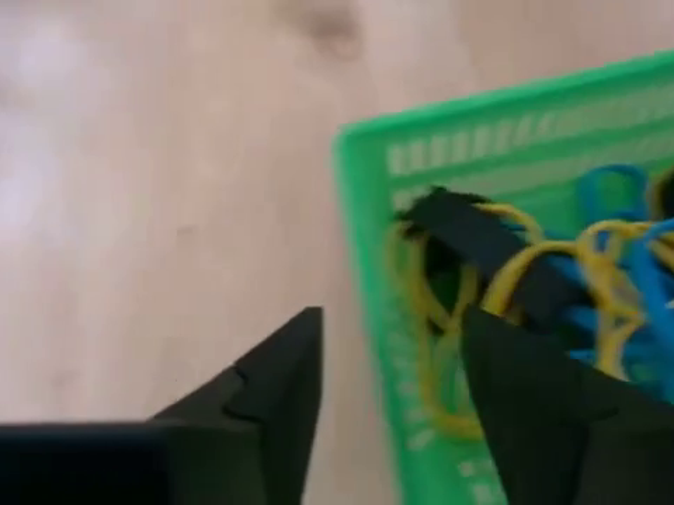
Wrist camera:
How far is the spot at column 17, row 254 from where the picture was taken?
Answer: Looks like 21.3 centimeters.
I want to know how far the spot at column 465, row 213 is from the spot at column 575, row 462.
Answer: Best guess: 9.3 centimeters.
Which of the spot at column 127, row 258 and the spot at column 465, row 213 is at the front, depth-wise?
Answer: The spot at column 465, row 213 is closer to the camera.
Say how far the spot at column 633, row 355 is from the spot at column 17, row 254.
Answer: Around 24.9 centimeters.
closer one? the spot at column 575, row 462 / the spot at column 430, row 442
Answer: Looks like the spot at column 575, row 462.
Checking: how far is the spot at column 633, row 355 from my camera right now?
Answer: 12.8 centimeters from the camera.
